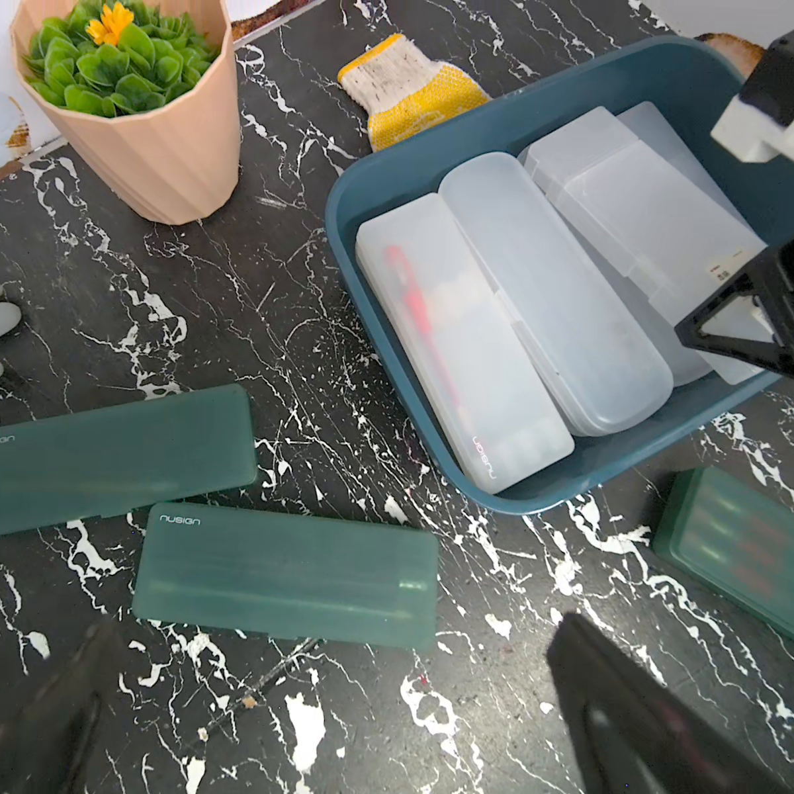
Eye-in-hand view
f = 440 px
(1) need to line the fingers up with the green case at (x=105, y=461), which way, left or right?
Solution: left
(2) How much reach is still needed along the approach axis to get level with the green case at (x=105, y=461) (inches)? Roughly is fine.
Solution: roughly 7 in
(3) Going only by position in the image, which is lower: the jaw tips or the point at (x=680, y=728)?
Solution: the point at (x=680, y=728)
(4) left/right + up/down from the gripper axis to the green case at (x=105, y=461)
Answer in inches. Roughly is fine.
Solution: 6 in left / 4 in down
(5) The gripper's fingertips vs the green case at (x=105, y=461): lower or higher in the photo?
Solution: lower
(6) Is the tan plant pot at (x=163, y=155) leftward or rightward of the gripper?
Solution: left
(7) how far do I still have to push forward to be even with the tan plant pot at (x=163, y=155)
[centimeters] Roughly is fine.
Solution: roughly 26 cm
